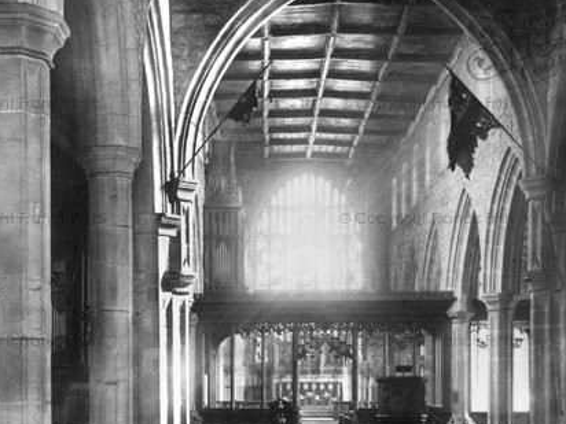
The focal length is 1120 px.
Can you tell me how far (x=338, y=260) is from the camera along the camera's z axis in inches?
1739

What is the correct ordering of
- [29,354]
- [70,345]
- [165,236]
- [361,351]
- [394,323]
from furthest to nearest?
[361,351] → [394,323] → [70,345] → [165,236] → [29,354]

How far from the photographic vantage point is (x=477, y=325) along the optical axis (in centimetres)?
3117

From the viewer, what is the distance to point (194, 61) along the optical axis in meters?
19.9

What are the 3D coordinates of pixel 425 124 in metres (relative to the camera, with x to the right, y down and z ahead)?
(4.30, -2.66, 33.97)

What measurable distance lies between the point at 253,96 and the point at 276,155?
21184 mm

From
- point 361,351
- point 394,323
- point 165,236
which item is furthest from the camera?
point 361,351

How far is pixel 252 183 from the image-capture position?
1684 inches

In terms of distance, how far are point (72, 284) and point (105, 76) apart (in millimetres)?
11865

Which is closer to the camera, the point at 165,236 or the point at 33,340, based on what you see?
the point at 33,340

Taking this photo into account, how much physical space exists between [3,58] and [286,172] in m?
34.3

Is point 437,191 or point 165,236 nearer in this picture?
point 165,236

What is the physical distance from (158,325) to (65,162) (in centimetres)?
733

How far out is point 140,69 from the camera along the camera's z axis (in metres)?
14.1

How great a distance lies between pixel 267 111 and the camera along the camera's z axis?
35.1m

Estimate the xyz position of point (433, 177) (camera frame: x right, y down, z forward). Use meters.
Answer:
(4.46, -1.02, 33.31)

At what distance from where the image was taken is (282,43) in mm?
27882

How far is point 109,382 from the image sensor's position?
13470 mm

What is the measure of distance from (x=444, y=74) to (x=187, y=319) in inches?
486

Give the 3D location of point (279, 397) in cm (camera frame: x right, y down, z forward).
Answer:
(-11, 617, 3711)

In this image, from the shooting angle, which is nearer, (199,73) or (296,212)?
(199,73)

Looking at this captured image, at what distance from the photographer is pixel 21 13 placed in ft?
28.4

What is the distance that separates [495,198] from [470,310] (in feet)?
14.5
